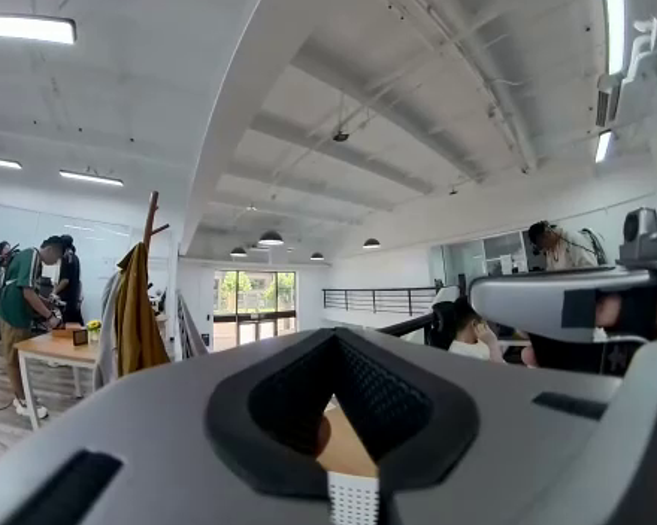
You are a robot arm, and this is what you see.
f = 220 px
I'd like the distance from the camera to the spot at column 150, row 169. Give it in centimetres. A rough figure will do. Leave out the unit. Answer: 392
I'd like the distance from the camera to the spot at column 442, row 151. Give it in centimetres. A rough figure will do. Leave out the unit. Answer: 372
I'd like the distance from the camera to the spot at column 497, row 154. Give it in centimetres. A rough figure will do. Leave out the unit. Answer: 388
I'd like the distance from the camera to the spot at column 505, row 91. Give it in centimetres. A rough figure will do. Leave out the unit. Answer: 202
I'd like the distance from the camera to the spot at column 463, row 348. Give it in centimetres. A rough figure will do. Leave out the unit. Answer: 120
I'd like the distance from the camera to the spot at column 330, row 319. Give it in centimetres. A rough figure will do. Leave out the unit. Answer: 805
